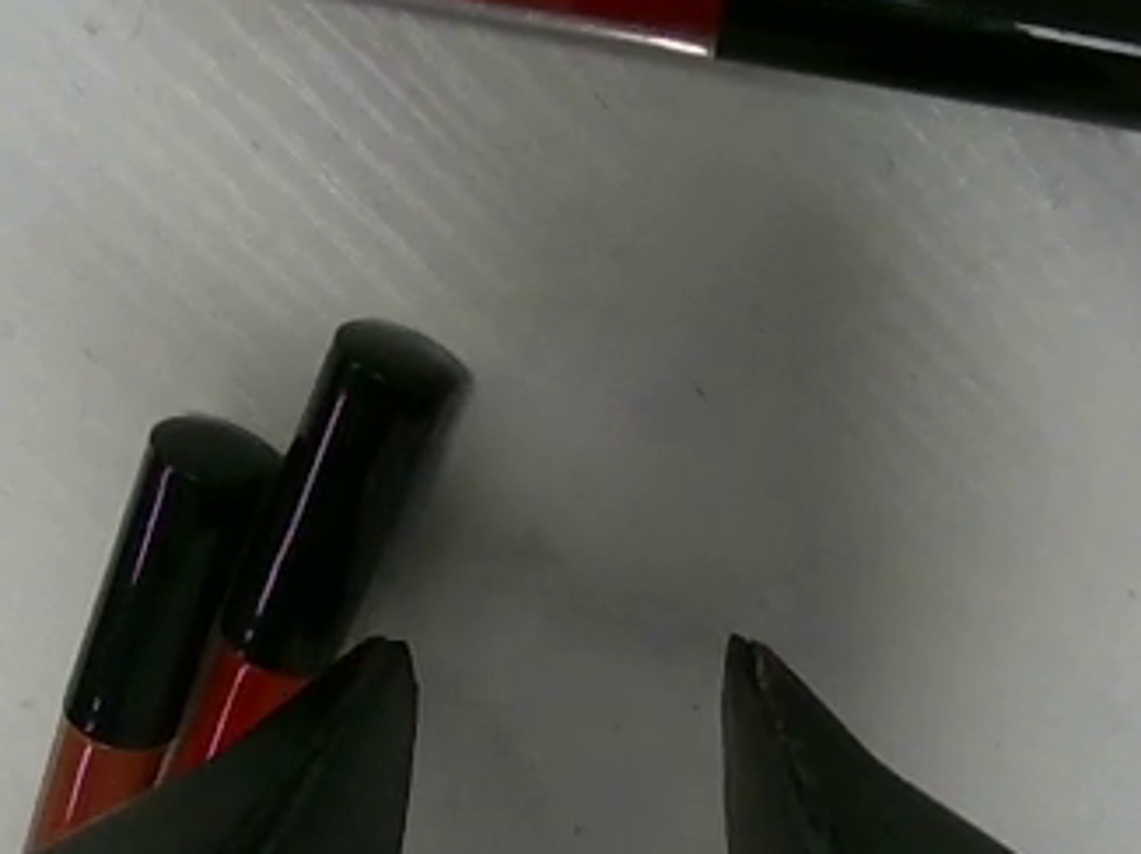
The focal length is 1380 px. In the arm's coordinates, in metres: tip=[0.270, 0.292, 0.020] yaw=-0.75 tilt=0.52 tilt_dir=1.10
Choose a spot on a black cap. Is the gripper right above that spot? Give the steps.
Black cap: at (208, 474)
Where the gripper would land: (578, 644)
Gap right in the image: about -0.039 m
Gap up in the image: about 0.021 m
Image right, in the arm's axes = (cos(yaw), sin(yaw)) = (cos(-0.75), sin(-0.75)) = (0.732, -0.682)
Image up, in the arm's axes = (-sin(yaw), cos(yaw)) = (0.682, 0.732)
Move = gap right * image right + gap up * image up = -0.039 * (0.732, -0.682) + 0.021 * (0.682, 0.732) = (-0.014, 0.042) m
New position = tip + move = (0.270, 0.292) + (-0.014, 0.042) = (0.256, 0.334) m
Distance to move = sqrt((-0.014)^2 + 0.042^2) = 0.044 m
Lined up (within 0.02 m)? 0.044 >= 0.02, so no
